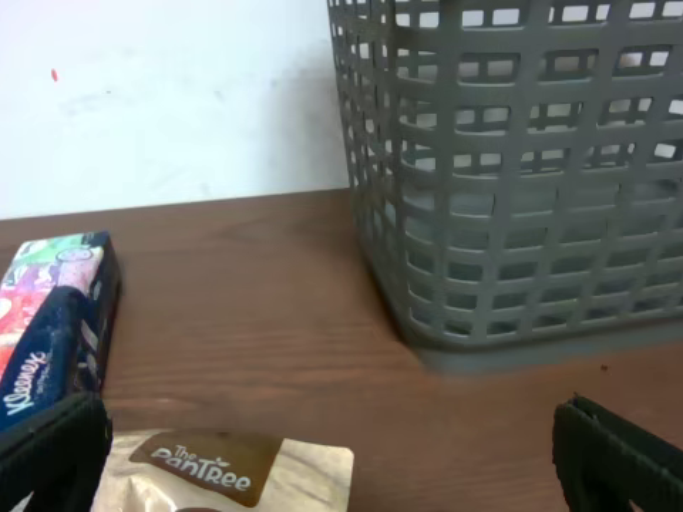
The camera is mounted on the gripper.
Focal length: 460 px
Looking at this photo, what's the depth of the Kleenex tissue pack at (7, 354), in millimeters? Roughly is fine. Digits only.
272
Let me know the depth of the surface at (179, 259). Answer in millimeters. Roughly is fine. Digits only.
483
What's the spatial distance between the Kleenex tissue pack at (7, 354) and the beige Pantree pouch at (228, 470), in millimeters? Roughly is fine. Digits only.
155
